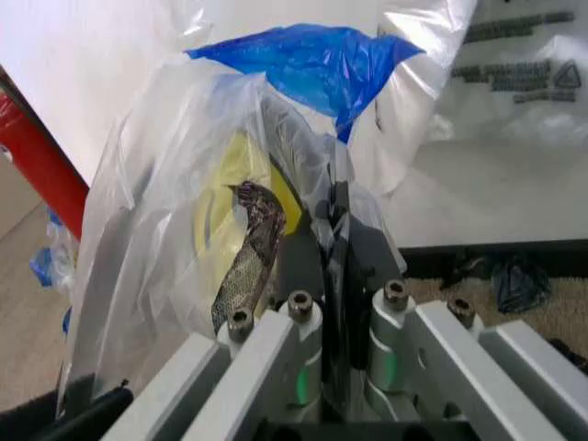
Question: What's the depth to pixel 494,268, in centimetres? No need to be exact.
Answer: Approximately 43 cm

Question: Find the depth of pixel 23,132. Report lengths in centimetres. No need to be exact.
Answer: Approximately 68 cm

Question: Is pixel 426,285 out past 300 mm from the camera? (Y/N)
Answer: Y

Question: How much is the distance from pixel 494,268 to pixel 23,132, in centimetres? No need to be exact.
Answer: Approximately 96 cm

